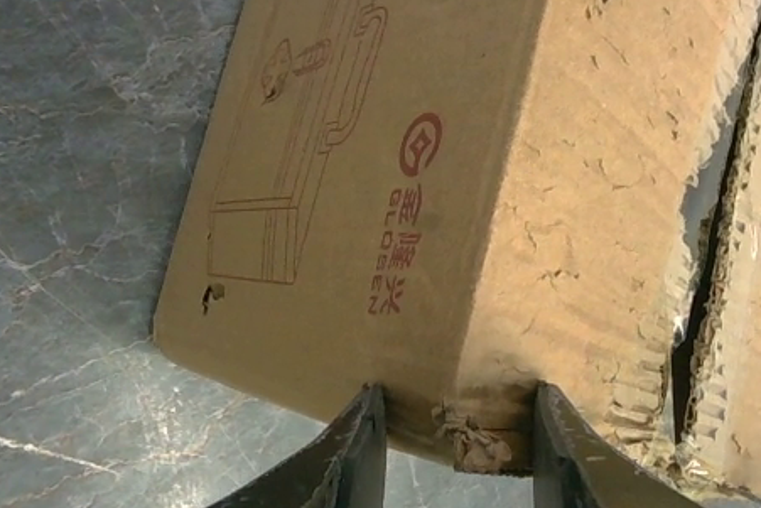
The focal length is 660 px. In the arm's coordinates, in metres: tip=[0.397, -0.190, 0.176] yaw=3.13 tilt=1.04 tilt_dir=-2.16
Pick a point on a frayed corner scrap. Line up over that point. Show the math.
Frayed corner scrap: pixel (478, 444)
Spot straight below the gripper: (457, 400)
Gap right in the image: about -0.011 m (measured parallel to the ground, though from here the point appears right of the landing spot)
Gap up in the image: about -0.004 m
Image right, in the arm's axes = (cos(yaw), sin(yaw)) = (cos(3.13), sin(3.13)) = (-1.000, 0.012)
Image up, in the arm's axes = (-sin(yaw), cos(yaw)) = (-0.012, -1.000)
Move = gap right * image right + gap up * image up = -0.011 * (-1.000, 0.012) + (-0.004) * (-0.012, -1.000) = (0.011, 0.004) m
Target = tip + move = (0.397, -0.190) + (0.011, 0.004) = (0.408, -0.186) m
Distance to move = sqrt(0.011^2 + 0.004^2) = 0.012 m
Lined up before the move (within 0.02 m)? 0.012 < 0.02, so yes
